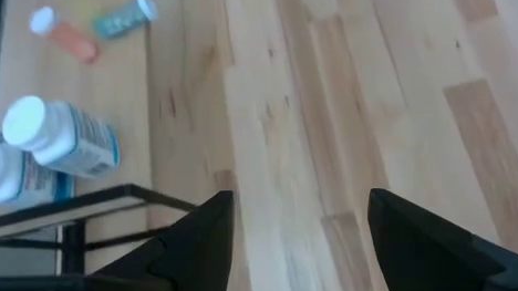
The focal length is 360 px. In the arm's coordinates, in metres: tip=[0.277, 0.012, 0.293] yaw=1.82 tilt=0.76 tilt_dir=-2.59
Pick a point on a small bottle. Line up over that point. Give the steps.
Small bottle: at (49, 26)
Where the gripper would land: (356, 261)
Offset right in the picture ≈ -0.244 m
Offset up in the picture ≈ 0.197 m
Picture right, in the arm's axes = (cos(yaw), sin(yaw)) = (cos(1.82), sin(1.82)) = (-0.247, 0.969)
Picture up, in the arm's axes = (-sin(yaw), cos(yaw)) = (-0.969, -0.247)
Move = offset right × picture right + offset up × picture up = -0.244 × (-0.247, 0.969) + 0.197 × (-0.969, -0.247) = (-0.131, -0.285) m
Goal = tip + move = (0.277, 0.012) + (-0.131, -0.285) = (0.146, -0.273) m
Length of the move = √((-0.131)² + (-0.285)²) = 0.314 m
Already lined up (within 0.02 m)? 0.314 ≥ 0.02, so no
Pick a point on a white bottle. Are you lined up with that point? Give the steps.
White bottle: at (69, 139)
Where the gripper would land: (356, 261)
Offset right in the picture ≈ -0.196 m
Offset up in the picture ≈ 0.081 m
Picture right, in the arm's axes = (cos(yaw), sin(yaw)) = (cos(1.82), sin(1.82)) = (-0.247, 0.969)
Picture up, in the arm's axes = (-sin(yaw), cos(yaw)) = (-0.969, -0.247)
Move = offset right × picture right + offset up × picture up = -0.196 × (-0.247, 0.969) + 0.081 × (-0.969, -0.247) = (-0.030, -0.210) m
Goal = tip + move = (0.277, 0.012) + (-0.030, -0.210) = (0.247, -0.198) m
Length of the move = √((-0.030)² + (-0.210)²) = 0.212 m
Lined up (within 0.02 m)? 0.212 ≥ 0.02, so no
